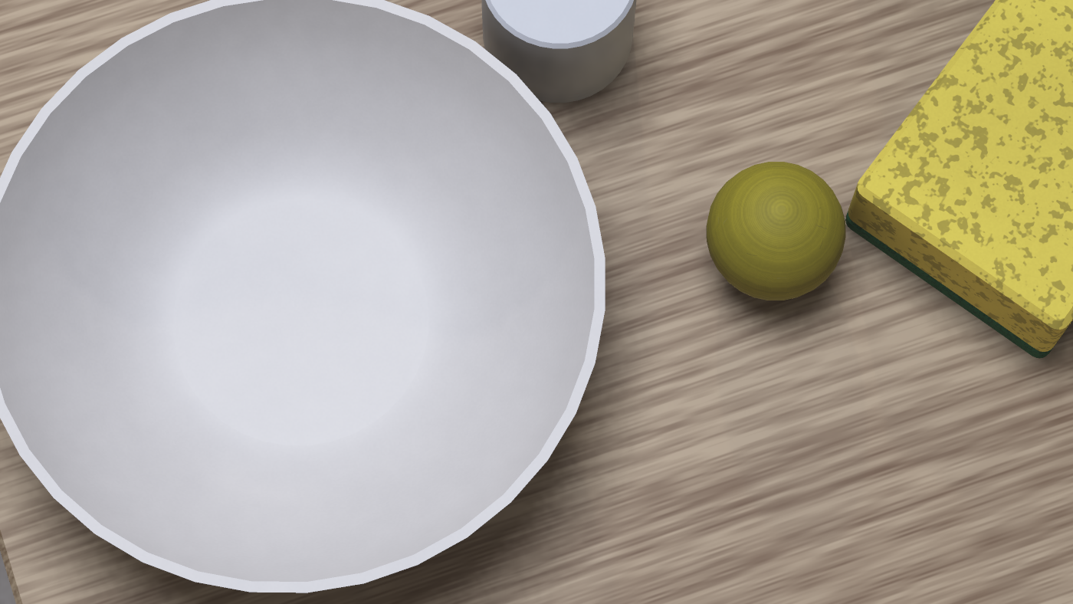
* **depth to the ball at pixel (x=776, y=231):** 31.1in.
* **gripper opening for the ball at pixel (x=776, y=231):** 1.6in.
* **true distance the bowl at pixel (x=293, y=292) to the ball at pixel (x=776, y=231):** 5.6in.
